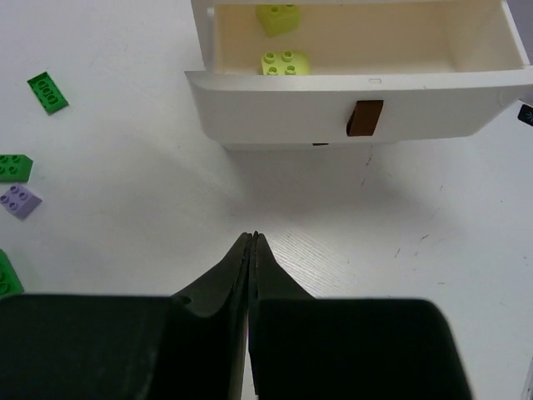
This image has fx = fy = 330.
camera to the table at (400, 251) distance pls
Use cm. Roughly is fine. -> 42 centimetres, roughly.
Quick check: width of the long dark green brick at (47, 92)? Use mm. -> It measures about 32 millimetres.
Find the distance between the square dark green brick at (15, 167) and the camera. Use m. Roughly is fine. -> 0.42 metres, roughly.
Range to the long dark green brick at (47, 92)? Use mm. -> Somewhere near 479 millimetres.
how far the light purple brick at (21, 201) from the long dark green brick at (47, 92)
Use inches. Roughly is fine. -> Just about 7 inches.
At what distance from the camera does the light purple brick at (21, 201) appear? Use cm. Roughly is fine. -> Its depth is about 41 centimetres.
